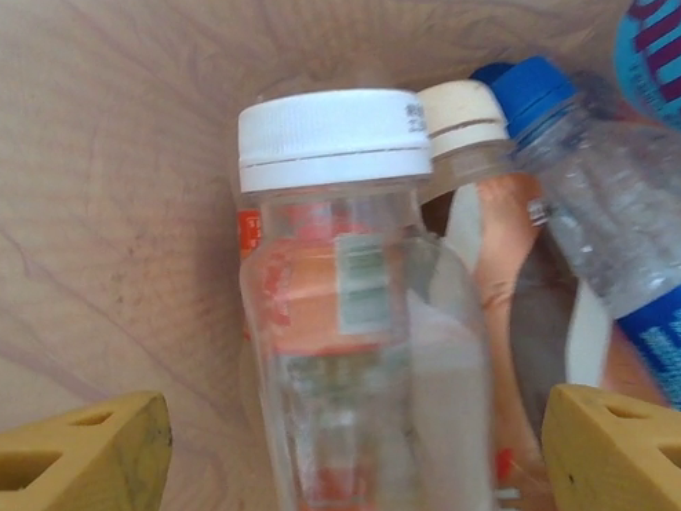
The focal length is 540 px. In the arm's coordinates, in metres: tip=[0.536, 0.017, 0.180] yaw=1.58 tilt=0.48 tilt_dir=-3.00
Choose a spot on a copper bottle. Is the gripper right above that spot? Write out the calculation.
Copper bottle: pixel (474, 159)
Where the gripper would land: (356, 414)
Offset right in the picture: about 0.026 m
Offset up in the picture: about 0.049 m
Picture right, in the arm's axes = (cos(yaw), sin(yaw)) = (cos(1.58), sin(1.58)) = (-0.009, 1.000)
Picture up, in the arm's axes = (-sin(yaw), cos(yaw)) = (-1.000, -0.009)
Move = offset right * picture right + offset up * picture up = 0.026 * (-0.009, 1.000) + 0.049 * (-1.000, -0.009) = (-0.049, 0.026) m
New position = tip + move = (0.536, 0.017) + (-0.049, 0.026) = (0.487, 0.043) m
Length of the move = sqrt((-0.049)^2 + 0.026^2) = 0.055 m
Lined up (within 0.02 m)? 0.055 >= 0.02, so no
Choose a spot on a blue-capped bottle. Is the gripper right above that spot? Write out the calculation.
Blue-capped bottle: pixel (655, 255)
Where the gripper would land: (356, 414)
Offset right in the picture: about 0.068 m
Offset up in the picture: about 0.024 m
Picture right, in the arm's axes = (cos(yaw), sin(yaw)) = (cos(1.58), sin(1.58)) = (-0.009, 1.000)
Picture up, in the arm's axes = (-sin(yaw), cos(yaw)) = (-1.000, -0.009)
Move = offset right * picture right + offset up * picture up = 0.068 * (-0.009, 1.000) + 0.024 * (-1.000, -0.009) = (-0.025, 0.068) m
New position = tip + move = (0.536, 0.017) + (-0.025, 0.068) = (0.511, 0.085) m
Length of the move = sqrt((-0.025)^2 + 0.068^2) = 0.072 m
Lined up (within 0.02 m)? 0.072 >= 0.02, so no
